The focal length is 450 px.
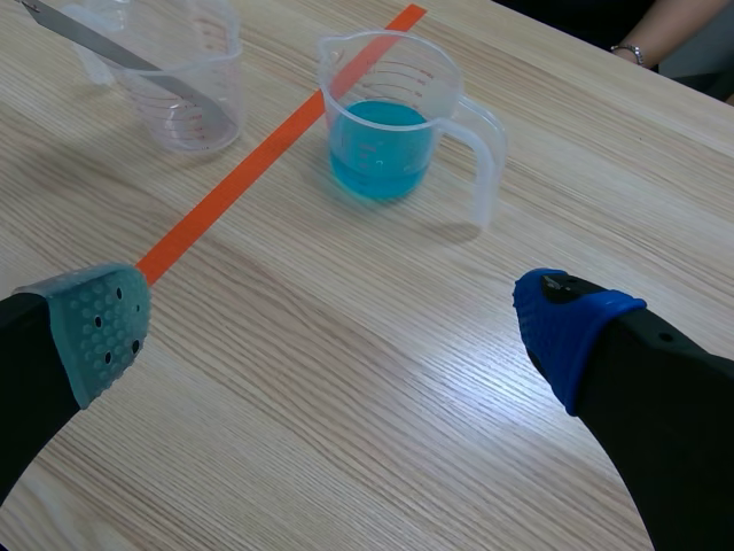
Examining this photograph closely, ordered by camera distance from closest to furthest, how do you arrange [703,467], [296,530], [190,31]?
[703,467] < [296,530] < [190,31]

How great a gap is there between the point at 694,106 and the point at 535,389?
0.36 m

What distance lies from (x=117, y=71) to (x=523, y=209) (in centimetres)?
29.8

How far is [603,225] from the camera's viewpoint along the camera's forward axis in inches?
14.14

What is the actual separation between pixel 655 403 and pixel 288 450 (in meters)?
0.22

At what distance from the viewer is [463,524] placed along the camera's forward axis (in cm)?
25.1

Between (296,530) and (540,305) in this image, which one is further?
(296,530)

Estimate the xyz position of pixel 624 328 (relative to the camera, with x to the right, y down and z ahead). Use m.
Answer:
(0.045, 0.010, 0.080)

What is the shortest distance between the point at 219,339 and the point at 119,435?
0.08 metres

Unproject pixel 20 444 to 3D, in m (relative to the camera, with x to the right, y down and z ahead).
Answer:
(-0.063, 0.030, 0.079)

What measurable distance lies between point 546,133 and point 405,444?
0.30 m

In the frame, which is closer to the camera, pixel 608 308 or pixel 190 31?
pixel 608 308

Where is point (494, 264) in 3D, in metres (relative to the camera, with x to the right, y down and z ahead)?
(0.089, -0.006, 0.332)

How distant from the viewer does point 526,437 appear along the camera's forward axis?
0.28 meters

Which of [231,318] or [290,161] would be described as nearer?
[231,318]

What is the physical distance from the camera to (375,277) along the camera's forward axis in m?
0.32

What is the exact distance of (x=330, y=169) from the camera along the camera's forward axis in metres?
0.36

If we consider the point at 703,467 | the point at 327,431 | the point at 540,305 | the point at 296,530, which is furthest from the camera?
the point at 327,431

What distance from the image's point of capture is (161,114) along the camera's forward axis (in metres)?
0.30

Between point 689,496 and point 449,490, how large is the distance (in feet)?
0.69

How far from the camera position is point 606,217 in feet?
1.19

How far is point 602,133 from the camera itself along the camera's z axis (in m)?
0.41

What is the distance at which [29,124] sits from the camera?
348mm
